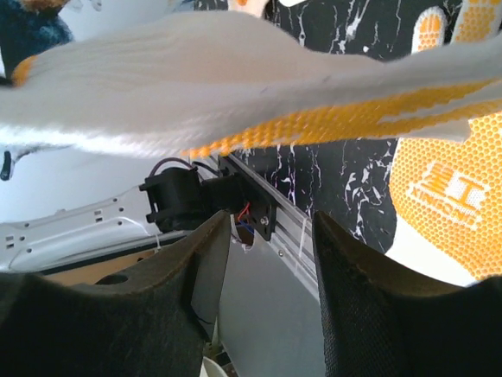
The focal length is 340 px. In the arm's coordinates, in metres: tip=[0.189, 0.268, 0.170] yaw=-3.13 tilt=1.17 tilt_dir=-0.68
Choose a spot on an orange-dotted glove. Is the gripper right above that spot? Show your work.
Orange-dotted glove: pixel (473, 200)
Going straight down, the gripper lands at: (472, 178)
Offset right in the picture ~ 0.003 m
Offset up in the picture ~ -0.013 m
Picture right, in the arm's axes = (cos(yaw), sin(yaw)) = (cos(-3.13), sin(-3.13)) = (-1.000, -0.012)
Picture up, in the arm's axes = (-sin(yaw), cos(yaw)) = (0.012, -1.000)
Move = offset right * picture right + offset up * picture up = 0.003 * (-1.000, -0.012) + (-0.013) * (0.012, -1.000) = (-0.003, 0.013) m
Target = tip + move = (0.189, 0.268) + (-0.003, 0.013) = (0.186, 0.281) m
Length of the move = sqrt((-0.003)**2 + 0.013**2) = 0.013 m
Lined up (within 0.02 m)? 0.013 < 0.02, so yes
